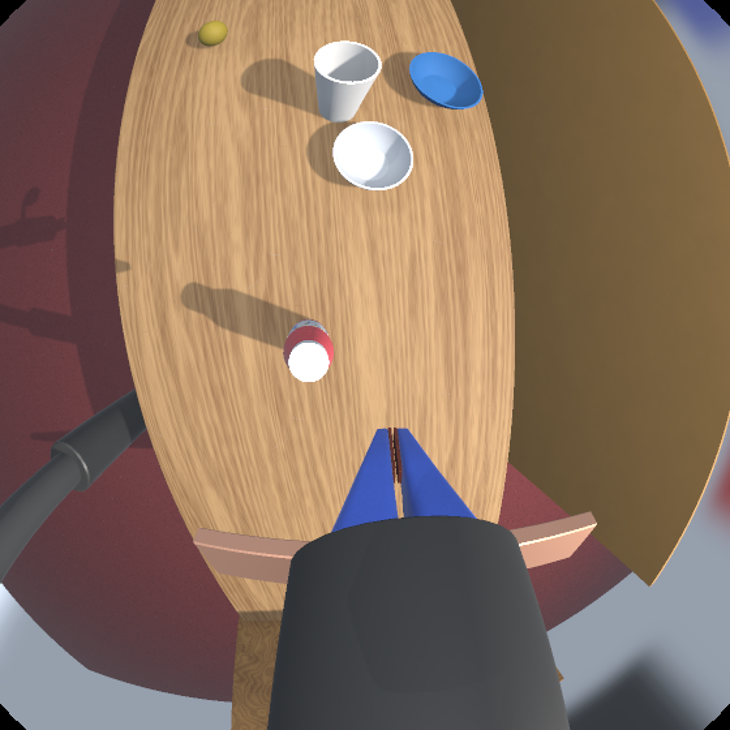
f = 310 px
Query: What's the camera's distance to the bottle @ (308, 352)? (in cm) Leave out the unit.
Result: 22.5
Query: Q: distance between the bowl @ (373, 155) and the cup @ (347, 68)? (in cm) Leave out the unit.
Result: 11.9
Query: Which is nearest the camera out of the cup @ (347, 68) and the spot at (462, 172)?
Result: cup @ (347, 68)
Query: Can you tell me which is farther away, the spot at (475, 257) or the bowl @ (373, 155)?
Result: spot at (475, 257)
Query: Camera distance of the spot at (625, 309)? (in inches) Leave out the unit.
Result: 18.2
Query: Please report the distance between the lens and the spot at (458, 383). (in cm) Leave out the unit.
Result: 40.5
